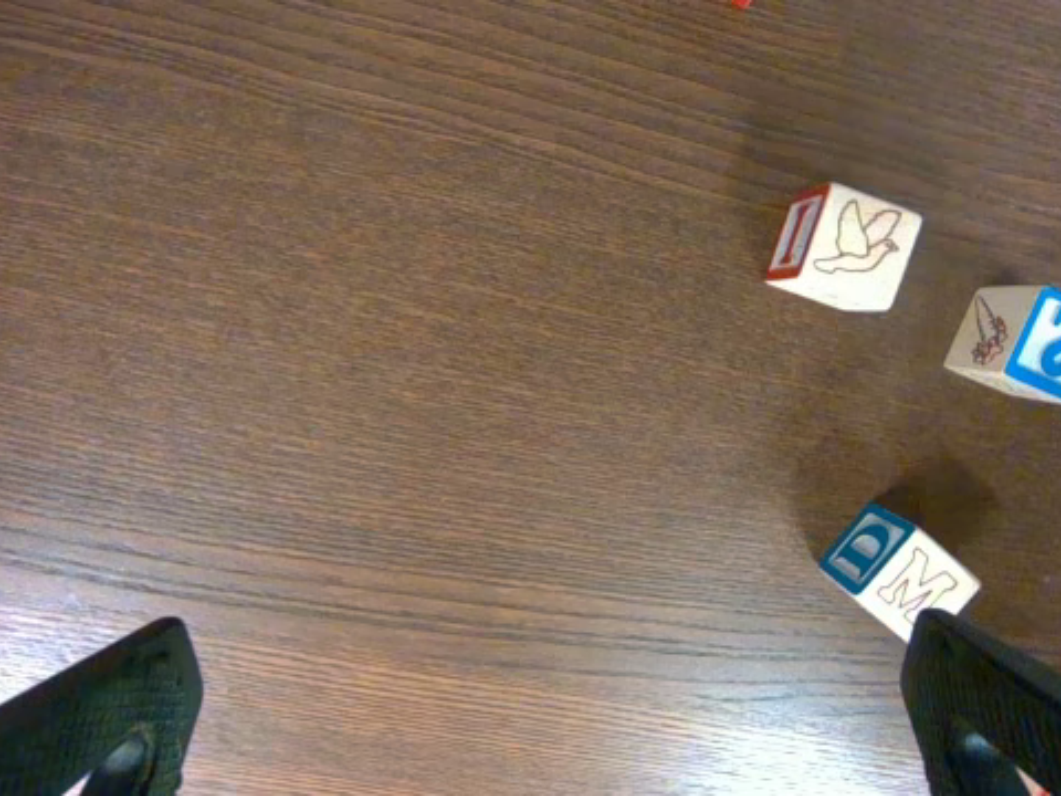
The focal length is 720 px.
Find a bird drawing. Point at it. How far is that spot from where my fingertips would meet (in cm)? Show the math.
Where the fingertips would meet: pixel (548, 654), depth ≈ 9.5 cm
Bird drawing: pixel (860, 242), depth ≈ 20.9 cm
Ahead = object depth - fingertip depth = 20.9 - 9.5 = 11.4 cm
Right of the fingertips ≈ 9.0 cm
Down from the fingertips ≈ -8.0 cm
Total distance = √(ahead² + right² + down²) = √(11.4² + 9.0² + (-8.0)²) = 16.6 cm
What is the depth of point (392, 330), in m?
0.232
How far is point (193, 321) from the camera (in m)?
0.227
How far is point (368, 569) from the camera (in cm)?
24.1
